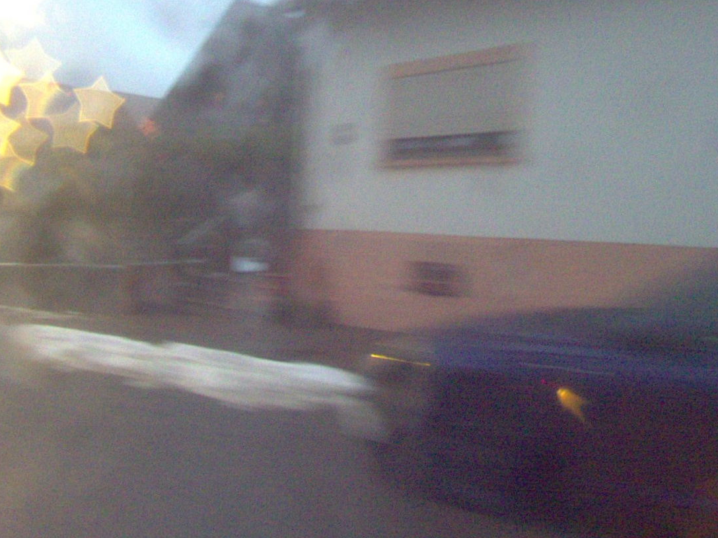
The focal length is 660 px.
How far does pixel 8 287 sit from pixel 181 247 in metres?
3.70

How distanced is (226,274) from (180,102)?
50.9 feet

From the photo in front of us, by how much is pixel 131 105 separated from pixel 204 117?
19.4 m

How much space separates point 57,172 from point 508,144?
8292mm

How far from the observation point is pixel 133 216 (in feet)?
42.3

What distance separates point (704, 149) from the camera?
6840mm

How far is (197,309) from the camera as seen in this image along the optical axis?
10884 mm

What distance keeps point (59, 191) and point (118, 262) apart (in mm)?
2105

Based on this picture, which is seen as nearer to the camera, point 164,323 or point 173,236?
point 164,323

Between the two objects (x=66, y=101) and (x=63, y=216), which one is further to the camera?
(x=66, y=101)

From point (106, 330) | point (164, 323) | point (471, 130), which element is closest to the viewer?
point (471, 130)

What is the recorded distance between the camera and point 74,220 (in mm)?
12062

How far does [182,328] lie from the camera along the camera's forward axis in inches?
385

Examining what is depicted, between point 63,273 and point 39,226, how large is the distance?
79.4 inches

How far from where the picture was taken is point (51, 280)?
1219 centimetres

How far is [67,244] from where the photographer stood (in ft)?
46.6

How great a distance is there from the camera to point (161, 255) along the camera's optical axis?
13056 millimetres

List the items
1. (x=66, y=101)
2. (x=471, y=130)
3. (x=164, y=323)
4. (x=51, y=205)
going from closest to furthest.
(x=471, y=130) → (x=164, y=323) → (x=51, y=205) → (x=66, y=101)

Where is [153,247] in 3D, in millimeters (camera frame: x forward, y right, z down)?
(12992, -4152, -412)

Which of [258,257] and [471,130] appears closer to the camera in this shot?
[471,130]

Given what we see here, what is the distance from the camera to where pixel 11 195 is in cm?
1527

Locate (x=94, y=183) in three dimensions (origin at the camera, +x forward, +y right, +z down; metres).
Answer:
(11.32, -4.71, -1.47)

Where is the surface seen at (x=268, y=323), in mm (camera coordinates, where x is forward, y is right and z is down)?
(9852, -1361, 785)
